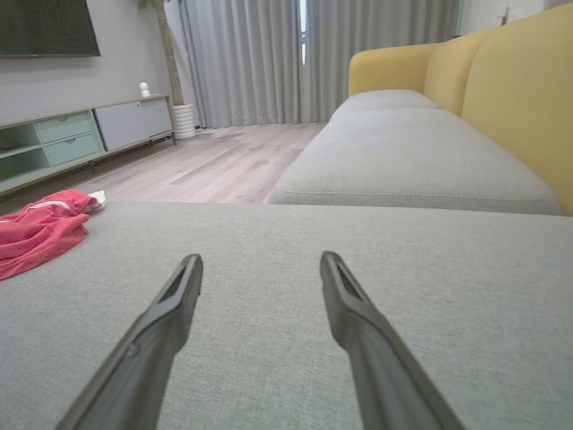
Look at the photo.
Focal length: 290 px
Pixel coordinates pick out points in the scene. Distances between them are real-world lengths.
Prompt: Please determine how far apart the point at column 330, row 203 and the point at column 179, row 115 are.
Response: 3.05 metres.

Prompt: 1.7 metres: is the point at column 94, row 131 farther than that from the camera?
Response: Yes.

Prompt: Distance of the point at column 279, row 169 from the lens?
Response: 1.99 metres.

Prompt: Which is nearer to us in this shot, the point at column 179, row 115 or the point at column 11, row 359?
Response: The point at column 11, row 359.

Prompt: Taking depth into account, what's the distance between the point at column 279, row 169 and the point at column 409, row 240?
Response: 1.70 metres.

